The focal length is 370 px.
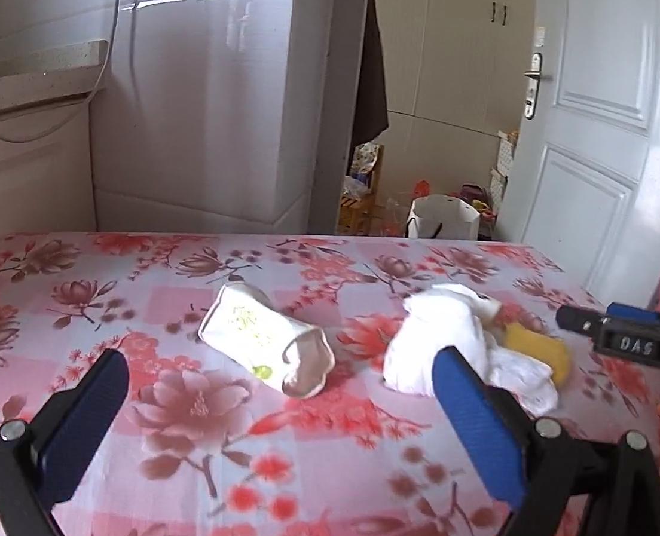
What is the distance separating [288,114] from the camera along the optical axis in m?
0.436

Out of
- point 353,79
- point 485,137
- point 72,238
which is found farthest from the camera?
point 485,137

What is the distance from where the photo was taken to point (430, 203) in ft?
5.413

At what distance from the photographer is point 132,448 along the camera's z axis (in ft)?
0.577

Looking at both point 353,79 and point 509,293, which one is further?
point 353,79

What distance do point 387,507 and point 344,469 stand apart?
0.035 m

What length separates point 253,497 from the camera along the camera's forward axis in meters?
0.170

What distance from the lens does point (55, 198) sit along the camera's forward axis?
42.3 cm

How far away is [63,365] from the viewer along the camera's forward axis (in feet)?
0.693

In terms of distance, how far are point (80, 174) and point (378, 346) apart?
1.661ft

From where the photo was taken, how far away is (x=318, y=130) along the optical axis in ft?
1.968

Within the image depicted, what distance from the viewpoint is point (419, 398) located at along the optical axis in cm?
25.6

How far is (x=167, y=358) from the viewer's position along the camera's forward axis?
246 millimetres

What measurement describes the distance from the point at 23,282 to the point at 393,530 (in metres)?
0.385

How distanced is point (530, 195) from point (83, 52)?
1540 millimetres

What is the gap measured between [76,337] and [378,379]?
0.239 metres

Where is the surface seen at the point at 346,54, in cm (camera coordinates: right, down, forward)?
(3.7, -34.9, 53.3)

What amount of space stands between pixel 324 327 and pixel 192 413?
0.455 feet

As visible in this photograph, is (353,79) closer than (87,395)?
No

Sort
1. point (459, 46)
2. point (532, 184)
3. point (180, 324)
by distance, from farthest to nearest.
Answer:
point (459, 46), point (532, 184), point (180, 324)

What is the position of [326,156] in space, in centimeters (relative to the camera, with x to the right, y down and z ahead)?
(-0.3, -19.4, 62.4)

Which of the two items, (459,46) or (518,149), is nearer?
(518,149)

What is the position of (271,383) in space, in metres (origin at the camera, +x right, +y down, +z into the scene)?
(-0.037, 0.076, 0.230)
